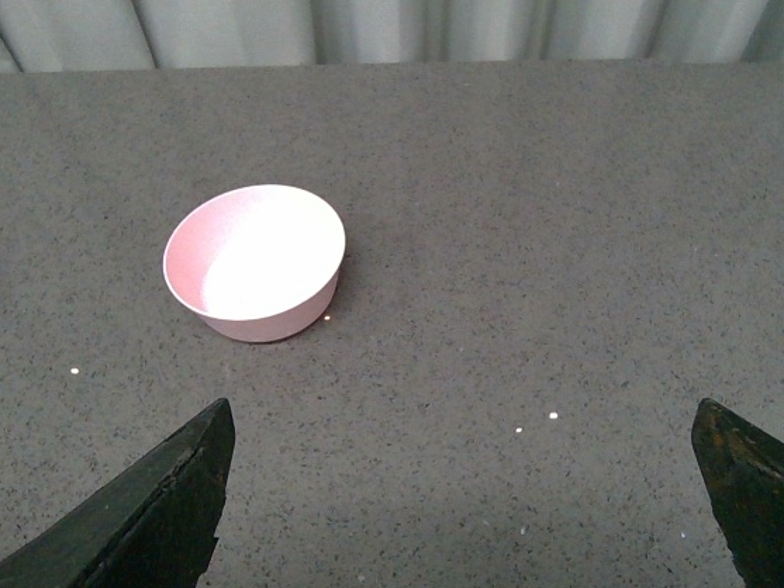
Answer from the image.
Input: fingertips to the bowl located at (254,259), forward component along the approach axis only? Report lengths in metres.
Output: 0.304 m
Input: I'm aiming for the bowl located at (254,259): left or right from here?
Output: left
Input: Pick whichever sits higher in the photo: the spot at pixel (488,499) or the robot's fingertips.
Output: the robot's fingertips
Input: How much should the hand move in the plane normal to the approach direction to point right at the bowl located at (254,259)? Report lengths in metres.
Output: left: 0.125 m, then down: 0.126 m
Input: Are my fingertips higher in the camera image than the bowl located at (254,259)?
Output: no
